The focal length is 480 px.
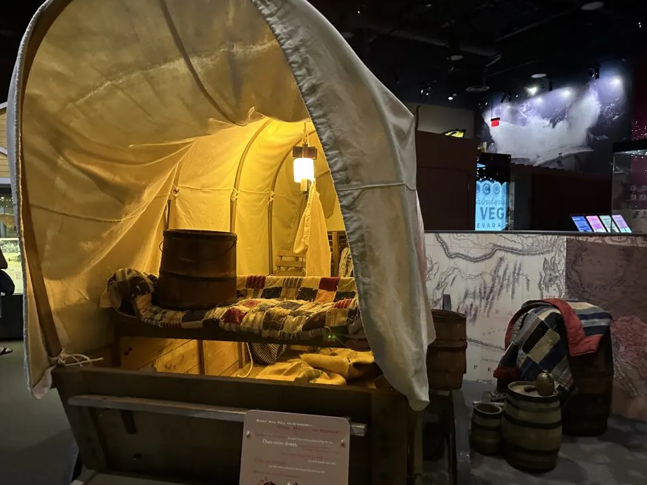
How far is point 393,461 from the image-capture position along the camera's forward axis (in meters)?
1.52

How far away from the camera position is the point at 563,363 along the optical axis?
3.36 meters

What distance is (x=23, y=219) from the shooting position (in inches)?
66.6

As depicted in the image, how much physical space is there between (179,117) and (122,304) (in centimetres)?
90

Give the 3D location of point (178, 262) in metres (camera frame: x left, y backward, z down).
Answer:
(0.69, -2.32, 0.10)

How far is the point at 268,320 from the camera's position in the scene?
2.12 meters

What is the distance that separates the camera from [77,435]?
1801 millimetres

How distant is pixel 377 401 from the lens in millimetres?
1489

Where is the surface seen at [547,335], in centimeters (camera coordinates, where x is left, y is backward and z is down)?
(-158, -341, 65)

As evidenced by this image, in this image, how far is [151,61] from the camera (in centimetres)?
180

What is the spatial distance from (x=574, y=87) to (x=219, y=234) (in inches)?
384

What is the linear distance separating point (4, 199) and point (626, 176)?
9.18 m

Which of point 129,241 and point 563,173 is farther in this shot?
point 563,173

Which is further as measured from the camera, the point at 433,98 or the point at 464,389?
the point at 433,98

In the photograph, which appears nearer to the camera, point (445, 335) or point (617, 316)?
point (445, 335)

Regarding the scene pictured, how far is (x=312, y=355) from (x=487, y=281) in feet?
6.67

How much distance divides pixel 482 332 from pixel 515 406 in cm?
168

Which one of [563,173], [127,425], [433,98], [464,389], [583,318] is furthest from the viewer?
[433,98]

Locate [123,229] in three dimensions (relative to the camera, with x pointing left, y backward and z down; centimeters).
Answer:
(99, -239, -6)

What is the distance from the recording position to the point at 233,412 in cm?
156

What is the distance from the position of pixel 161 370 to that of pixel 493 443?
7.04ft

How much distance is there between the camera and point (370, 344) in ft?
4.73

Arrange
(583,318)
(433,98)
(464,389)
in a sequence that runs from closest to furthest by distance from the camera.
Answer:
1. (583,318)
2. (464,389)
3. (433,98)
